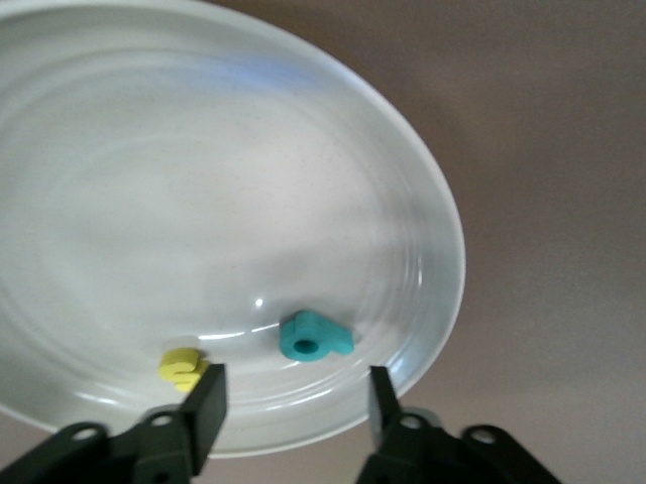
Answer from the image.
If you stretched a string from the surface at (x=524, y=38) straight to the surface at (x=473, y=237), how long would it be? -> 7.2 cm
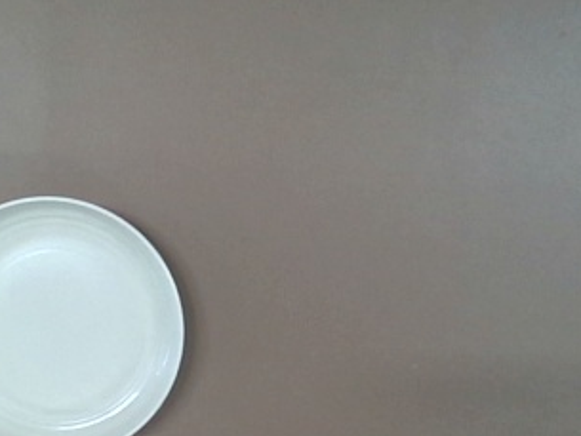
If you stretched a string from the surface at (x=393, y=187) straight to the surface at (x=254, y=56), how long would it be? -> 14.1 cm
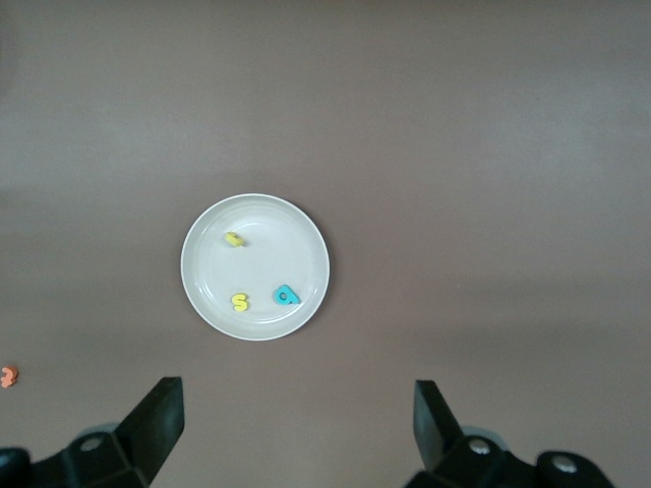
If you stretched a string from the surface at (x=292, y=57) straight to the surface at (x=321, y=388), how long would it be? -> 45.6 cm
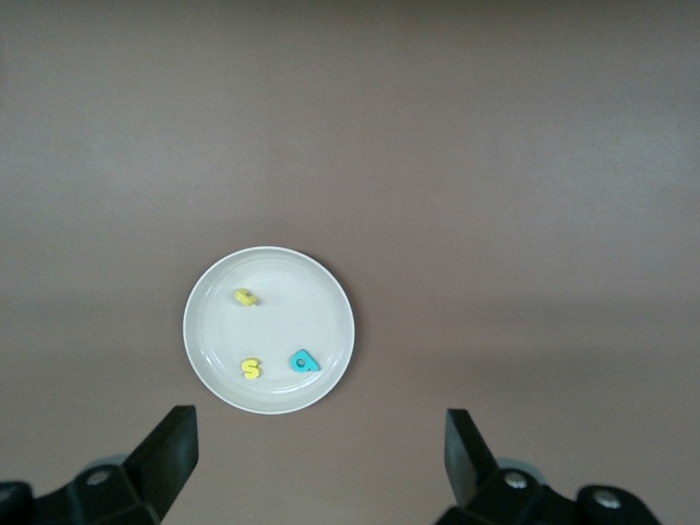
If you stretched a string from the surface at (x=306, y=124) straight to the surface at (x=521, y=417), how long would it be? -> 43.4 cm
